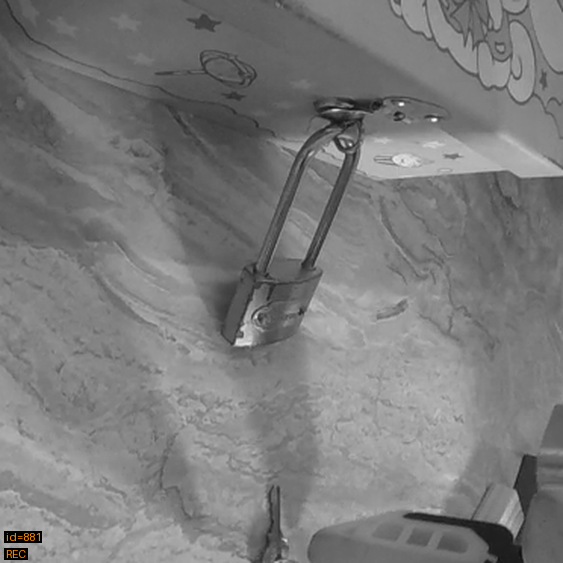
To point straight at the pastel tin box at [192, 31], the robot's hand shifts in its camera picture up.
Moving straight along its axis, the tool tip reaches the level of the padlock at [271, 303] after 98 millimeters.
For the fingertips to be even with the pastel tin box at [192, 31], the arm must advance 62 millimeters.
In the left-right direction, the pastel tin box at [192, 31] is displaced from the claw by 9 millimeters to the left.
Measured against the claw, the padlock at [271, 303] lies right.
